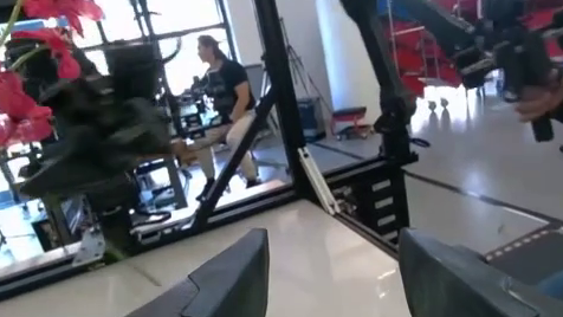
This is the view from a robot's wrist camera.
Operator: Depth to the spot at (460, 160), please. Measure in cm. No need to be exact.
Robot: 332 cm
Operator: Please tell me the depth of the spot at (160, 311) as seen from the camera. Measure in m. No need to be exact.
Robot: 0.06 m
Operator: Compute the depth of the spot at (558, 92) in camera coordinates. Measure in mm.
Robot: 520 mm
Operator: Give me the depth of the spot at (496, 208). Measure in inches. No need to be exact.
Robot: 92 in
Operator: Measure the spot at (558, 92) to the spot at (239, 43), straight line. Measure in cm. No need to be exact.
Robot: 381 cm
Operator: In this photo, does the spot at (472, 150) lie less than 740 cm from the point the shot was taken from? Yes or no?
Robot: yes
